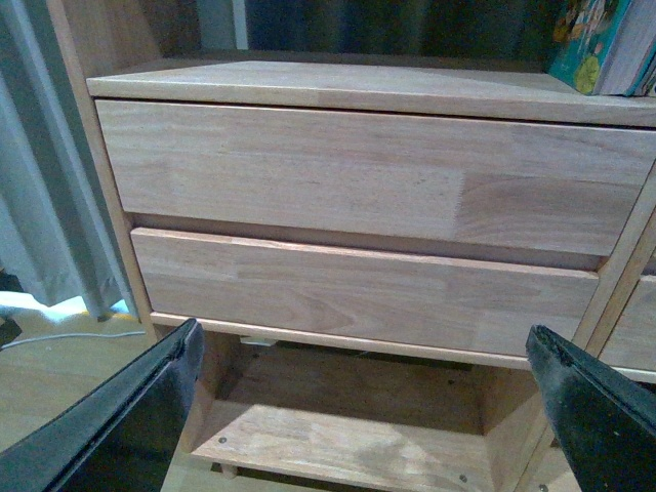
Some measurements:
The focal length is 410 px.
- Is the surface at column 99, row 345 less than 70 centimetres from the camera? Answer yes or no.
- no
- What's the depth to the surface at column 101, row 397?
- 7.2 centimetres
- Depth reading at the surface at column 382, row 459?
- 74.3 centimetres
- How far is the surface at column 358, row 247 to the surface at column 584, row 420?
- 39.3 centimetres
